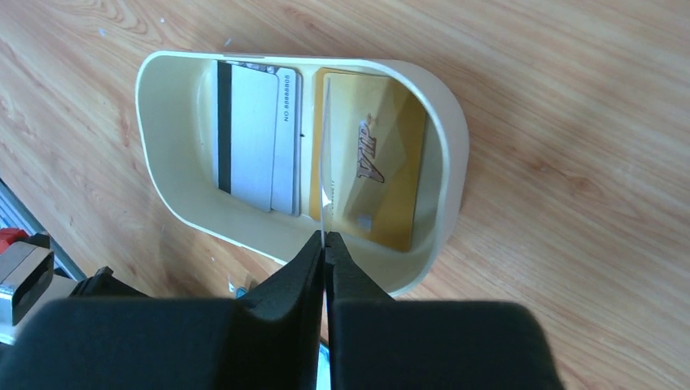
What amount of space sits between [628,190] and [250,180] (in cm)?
19.2

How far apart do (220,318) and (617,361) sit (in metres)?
0.186

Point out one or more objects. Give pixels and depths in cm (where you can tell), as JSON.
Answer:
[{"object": "thin pale card", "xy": [324, 195]}, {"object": "silver striped card", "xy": [252, 134], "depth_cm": 21.2}, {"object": "gold VIP card", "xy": [370, 162], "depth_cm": 17.3}, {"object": "cream oval tray", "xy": [175, 146], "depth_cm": 23.2}]

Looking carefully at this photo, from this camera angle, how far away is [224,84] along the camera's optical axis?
0.699 ft

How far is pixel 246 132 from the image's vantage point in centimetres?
21.4

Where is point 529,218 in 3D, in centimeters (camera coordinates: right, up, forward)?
(8.1, -1.1, 15.1)

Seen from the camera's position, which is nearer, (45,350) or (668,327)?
(45,350)

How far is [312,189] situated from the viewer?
20.4cm

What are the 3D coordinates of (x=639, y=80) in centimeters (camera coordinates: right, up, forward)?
(10.1, 3.8, 11.7)

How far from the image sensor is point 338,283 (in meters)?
0.088

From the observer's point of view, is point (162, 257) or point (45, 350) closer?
point (45, 350)

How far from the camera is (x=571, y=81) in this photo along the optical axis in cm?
12.7

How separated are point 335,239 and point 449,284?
0.276ft

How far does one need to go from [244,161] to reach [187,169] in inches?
1.86

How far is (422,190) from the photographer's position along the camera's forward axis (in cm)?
16.6

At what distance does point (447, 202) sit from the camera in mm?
133

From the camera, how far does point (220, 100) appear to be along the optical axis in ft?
0.718

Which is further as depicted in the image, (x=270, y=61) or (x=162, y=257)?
(x=162, y=257)
